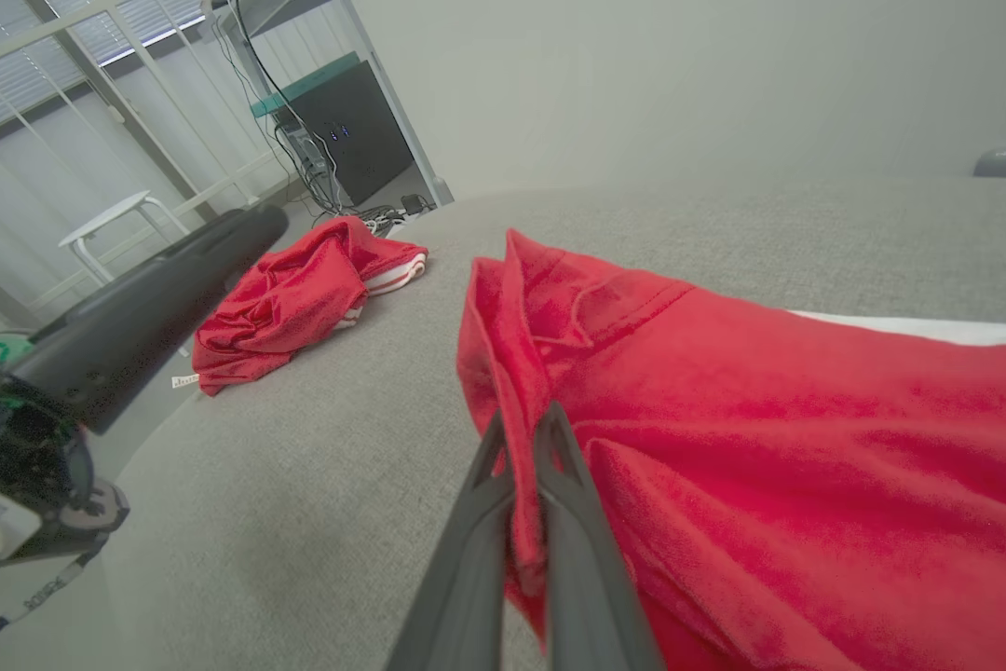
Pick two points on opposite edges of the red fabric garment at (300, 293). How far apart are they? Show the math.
True size ≈ 18.6 cm
Edges: (192, 357), (393, 240)
Apparent size = √((393 − 192)² + (357 − 240)²) = 233 px
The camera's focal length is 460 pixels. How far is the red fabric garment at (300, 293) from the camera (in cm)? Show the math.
Distance from the camera = focal length × true size / apparent size = 460 × 18.6 / 233 = 36.7 cm
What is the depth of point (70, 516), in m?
0.110
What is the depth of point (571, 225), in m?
0.364
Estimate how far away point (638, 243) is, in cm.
30.2
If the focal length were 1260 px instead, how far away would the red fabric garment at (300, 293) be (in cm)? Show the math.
Distance from the camera = focal length × true size / apparent size = 1260 × 18.6 / 233 = 100.6 cm
